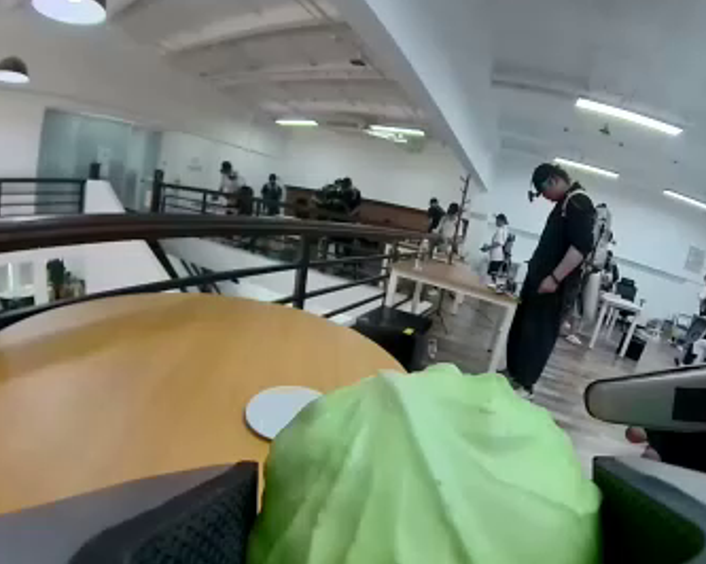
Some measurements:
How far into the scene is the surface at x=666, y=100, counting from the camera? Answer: around 2.67 m
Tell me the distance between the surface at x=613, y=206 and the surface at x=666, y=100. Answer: around 2.89 m
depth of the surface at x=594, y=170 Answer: around 5.08 m
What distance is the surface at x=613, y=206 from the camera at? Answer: around 5.11 m
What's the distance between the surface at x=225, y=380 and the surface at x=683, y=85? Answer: around 5.09 m
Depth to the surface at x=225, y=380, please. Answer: around 0.62 m
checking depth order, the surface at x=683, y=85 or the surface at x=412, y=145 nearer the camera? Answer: the surface at x=683, y=85
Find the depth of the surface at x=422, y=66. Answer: around 2.12 m
